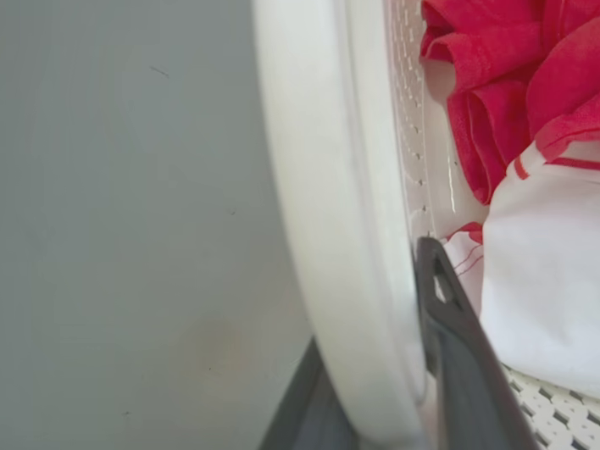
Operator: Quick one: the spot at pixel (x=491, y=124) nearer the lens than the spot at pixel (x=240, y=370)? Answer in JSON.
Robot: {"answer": true}
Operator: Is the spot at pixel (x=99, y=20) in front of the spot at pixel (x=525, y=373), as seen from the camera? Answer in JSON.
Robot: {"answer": false}
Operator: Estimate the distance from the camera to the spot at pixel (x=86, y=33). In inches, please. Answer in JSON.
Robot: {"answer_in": 8.9}
